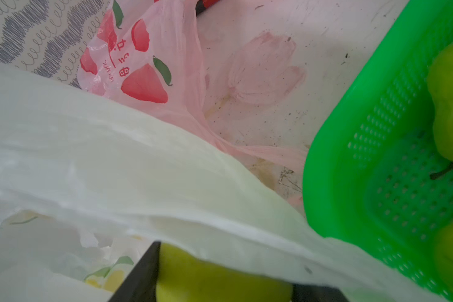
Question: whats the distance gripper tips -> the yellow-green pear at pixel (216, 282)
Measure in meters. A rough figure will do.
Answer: 0.02 meters.

